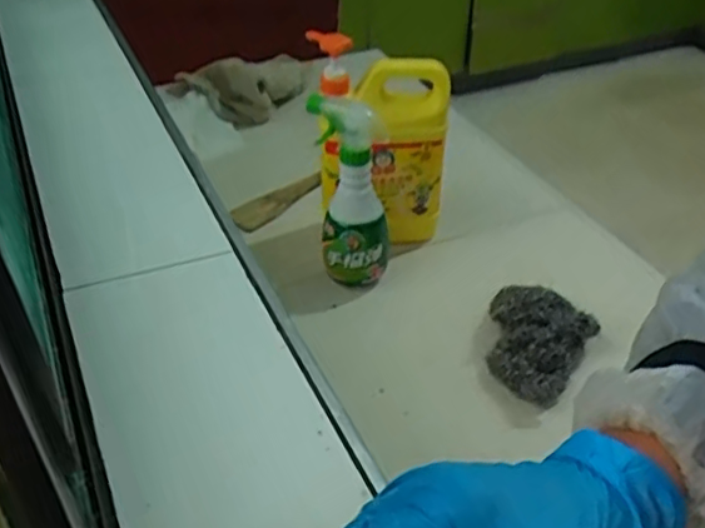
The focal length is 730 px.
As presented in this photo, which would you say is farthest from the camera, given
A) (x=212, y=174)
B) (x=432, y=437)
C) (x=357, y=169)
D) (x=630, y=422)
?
(x=212, y=174)

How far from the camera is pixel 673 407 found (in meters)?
0.277

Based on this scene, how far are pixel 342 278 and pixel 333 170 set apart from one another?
0.446 feet

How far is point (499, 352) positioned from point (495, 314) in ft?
0.150

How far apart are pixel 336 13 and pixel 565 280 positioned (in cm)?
181.8

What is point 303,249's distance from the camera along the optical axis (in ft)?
3.111

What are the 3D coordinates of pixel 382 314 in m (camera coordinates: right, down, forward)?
(0.038, 0.064, 0.917)

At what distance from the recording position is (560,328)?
0.756 metres

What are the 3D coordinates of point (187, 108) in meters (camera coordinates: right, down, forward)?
(-0.291, -0.275, 1.302)

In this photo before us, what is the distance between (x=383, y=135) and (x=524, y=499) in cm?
60.3

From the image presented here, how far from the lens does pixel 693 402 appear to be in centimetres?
27.6

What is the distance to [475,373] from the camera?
2.500 ft

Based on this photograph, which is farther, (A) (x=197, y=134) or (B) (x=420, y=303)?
(A) (x=197, y=134)

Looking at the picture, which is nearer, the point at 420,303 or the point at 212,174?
the point at 420,303

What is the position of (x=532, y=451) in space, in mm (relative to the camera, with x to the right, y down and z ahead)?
(171, 178, 688)

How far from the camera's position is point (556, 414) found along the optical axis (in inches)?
27.91

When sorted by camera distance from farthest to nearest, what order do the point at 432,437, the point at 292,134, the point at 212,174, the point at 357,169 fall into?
1. the point at 292,134
2. the point at 212,174
3. the point at 357,169
4. the point at 432,437

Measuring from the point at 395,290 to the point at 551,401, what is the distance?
27.4 centimetres

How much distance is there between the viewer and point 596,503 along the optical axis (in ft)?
0.820

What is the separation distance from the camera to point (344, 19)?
8.566 ft

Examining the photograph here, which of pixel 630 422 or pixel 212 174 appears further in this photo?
pixel 212 174

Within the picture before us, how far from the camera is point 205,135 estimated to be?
4.039 feet

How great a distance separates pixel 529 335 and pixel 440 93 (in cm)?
31.0
